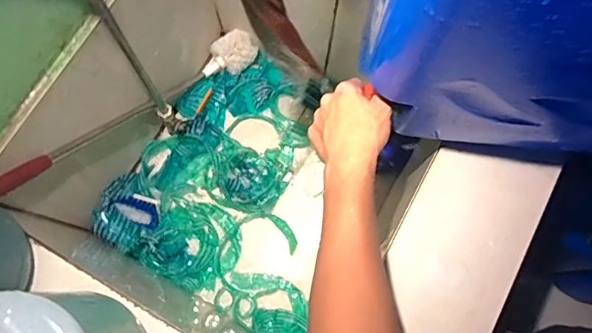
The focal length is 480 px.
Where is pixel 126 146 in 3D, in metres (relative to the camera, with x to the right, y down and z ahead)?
(-0.335, -0.039, 0.939)

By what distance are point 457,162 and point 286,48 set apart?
0.25 meters

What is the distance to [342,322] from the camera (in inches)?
14.33

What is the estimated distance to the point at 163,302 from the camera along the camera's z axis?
33.53 inches

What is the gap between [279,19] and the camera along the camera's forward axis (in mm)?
438

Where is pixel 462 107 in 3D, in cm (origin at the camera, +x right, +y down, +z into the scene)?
(15.7, -5.6, 44.8)

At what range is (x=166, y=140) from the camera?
0.95m

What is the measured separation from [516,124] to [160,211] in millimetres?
654

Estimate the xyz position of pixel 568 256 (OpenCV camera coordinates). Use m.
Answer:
(0.667, 0.221, 1.166)

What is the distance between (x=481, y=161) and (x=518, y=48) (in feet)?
0.89

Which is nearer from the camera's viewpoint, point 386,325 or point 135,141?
point 386,325

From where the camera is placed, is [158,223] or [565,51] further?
[158,223]

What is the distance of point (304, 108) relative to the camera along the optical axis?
3.285ft

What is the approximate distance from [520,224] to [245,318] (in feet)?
1.70

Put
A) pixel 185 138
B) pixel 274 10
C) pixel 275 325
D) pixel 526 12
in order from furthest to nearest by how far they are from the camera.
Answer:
pixel 185 138, pixel 275 325, pixel 274 10, pixel 526 12

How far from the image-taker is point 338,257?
40.1 centimetres

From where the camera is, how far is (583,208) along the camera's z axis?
1.08 meters

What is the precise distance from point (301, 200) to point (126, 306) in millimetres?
461

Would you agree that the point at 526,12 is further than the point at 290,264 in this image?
No

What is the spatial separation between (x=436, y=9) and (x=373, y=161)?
0.582 ft

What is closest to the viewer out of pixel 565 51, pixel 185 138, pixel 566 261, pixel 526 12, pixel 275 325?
pixel 526 12

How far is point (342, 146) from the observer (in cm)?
46.3

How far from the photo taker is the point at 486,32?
1.042 feet
